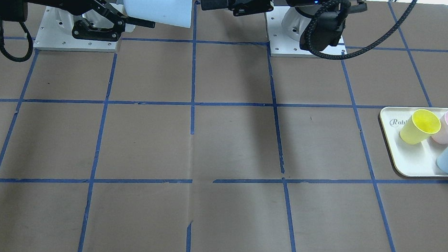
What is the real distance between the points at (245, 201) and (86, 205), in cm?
38.6
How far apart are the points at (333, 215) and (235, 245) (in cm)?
25.9
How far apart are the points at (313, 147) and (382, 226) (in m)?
0.254
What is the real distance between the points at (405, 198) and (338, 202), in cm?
18.1
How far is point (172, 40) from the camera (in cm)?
108.5
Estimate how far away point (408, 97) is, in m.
1.015
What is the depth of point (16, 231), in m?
0.770
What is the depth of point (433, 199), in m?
0.861
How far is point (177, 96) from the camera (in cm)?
98.4
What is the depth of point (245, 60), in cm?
105.7
